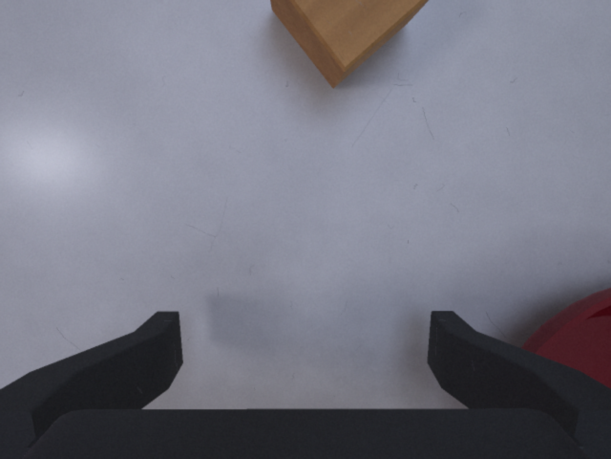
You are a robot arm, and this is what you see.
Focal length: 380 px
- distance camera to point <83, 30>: 14.2 centimetres
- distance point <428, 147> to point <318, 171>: 4.6 centimetres
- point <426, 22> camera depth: 14.4 centimetres
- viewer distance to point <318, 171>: 15.6 centimetres
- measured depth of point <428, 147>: 15.5 centimetres
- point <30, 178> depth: 15.3 centimetres
